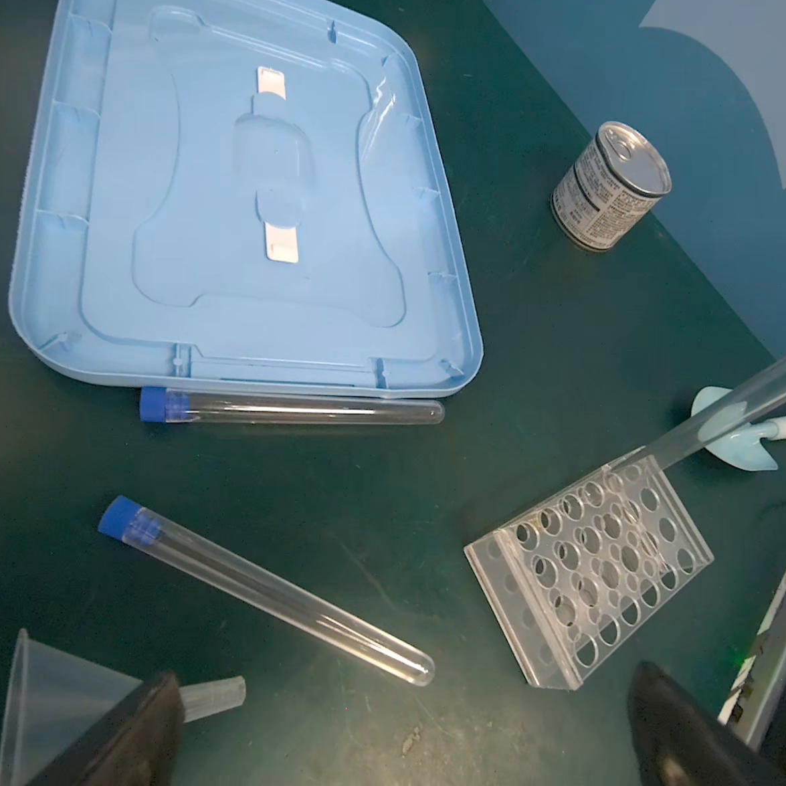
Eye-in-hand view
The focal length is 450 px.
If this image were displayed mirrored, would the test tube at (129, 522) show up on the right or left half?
right

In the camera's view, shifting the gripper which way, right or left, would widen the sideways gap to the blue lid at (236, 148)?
right

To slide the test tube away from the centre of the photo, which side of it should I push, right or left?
right

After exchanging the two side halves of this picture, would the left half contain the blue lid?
no

